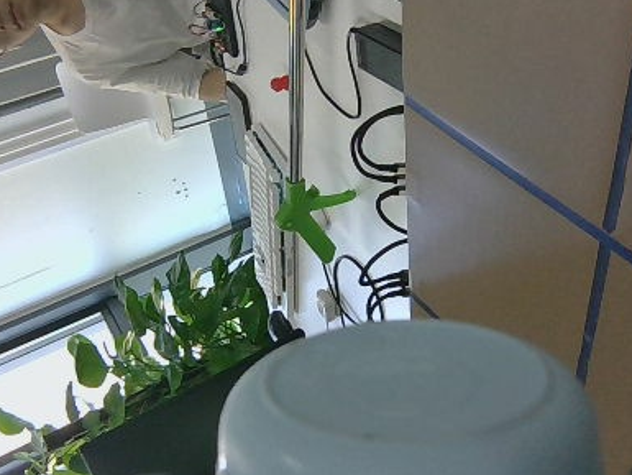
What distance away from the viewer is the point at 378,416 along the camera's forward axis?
109mm

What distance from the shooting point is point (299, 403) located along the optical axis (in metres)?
0.113

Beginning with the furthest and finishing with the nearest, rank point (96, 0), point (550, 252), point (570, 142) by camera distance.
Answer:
point (96, 0)
point (550, 252)
point (570, 142)

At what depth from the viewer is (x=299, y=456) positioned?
0.348ft

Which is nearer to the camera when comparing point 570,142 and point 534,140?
point 570,142

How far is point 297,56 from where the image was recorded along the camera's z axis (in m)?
0.871

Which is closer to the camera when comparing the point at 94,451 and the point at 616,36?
the point at 616,36

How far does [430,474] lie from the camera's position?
0.100 m

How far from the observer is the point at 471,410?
4.25 inches

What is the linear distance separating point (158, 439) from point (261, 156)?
48.9 cm

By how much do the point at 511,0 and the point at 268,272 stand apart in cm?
102.6

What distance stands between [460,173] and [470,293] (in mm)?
129

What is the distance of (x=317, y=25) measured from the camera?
93.8cm

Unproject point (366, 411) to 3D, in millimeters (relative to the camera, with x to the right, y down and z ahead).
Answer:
(7, 25, 110)

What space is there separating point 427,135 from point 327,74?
0.337 metres

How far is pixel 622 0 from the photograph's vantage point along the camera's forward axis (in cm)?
41.8

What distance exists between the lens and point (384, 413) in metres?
0.109

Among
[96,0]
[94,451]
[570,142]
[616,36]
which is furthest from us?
[96,0]

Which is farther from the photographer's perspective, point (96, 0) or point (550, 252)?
point (96, 0)

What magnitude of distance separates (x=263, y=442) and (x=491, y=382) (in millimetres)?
34

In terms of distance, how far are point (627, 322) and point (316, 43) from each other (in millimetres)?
575

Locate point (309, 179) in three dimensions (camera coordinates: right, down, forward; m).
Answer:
(-0.010, -0.089, 1.178)

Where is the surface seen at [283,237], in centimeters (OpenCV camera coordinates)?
(-5.8, 0.0, 135.6)
